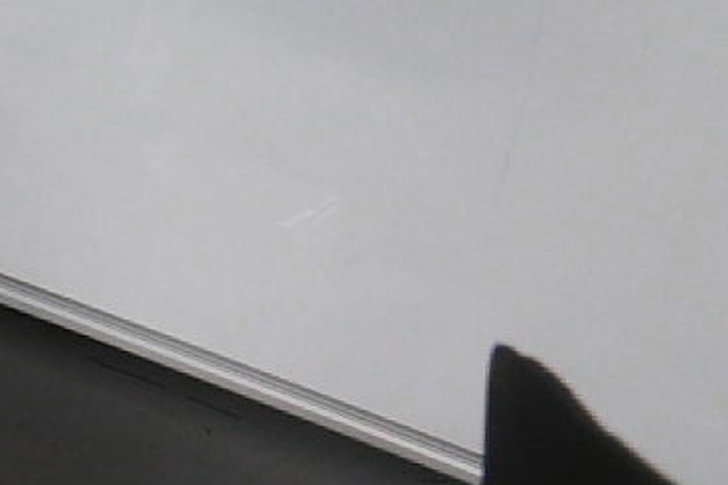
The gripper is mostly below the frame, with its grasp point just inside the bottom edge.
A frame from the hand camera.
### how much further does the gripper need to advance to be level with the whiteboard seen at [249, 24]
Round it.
30 centimetres

